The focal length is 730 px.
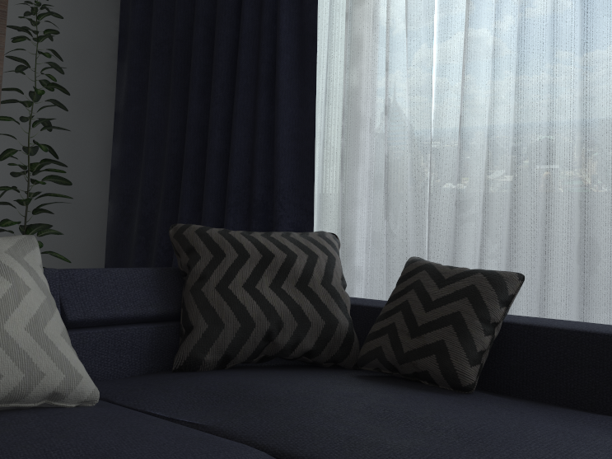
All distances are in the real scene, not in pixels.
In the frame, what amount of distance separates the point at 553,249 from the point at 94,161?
278 cm

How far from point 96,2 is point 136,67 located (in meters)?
0.47

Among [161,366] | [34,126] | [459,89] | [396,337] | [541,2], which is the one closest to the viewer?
[396,337]

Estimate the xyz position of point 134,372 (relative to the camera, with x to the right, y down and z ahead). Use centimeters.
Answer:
(-49, 40, 214)

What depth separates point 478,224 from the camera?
9.42ft

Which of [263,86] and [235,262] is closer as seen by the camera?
[235,262]

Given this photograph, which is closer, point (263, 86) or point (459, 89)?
point (459, 89)

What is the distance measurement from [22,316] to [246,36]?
2296 mm

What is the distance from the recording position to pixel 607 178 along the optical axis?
252 cm

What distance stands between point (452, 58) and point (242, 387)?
1.71 meters

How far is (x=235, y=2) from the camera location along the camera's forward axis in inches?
147

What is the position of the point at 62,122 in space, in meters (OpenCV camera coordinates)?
(-1.38, -0.61, 4.17)

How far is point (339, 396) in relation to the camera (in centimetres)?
176

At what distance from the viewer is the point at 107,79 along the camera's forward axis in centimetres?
437

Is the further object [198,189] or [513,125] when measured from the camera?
[198,189]

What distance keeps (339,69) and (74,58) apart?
5.65ft

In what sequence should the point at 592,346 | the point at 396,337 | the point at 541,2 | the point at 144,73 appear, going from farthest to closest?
the point at 144,73, the point at 541,2, the point at 396,337, the point at 592,346

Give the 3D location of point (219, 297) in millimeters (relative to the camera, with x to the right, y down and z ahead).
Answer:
(-256, 202, 2205)

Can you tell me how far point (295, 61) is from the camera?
346 cm

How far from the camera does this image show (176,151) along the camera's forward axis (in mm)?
4002

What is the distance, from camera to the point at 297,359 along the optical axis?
2293 mm

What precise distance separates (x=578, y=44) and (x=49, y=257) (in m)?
3.00

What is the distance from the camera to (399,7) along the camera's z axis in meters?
3.12
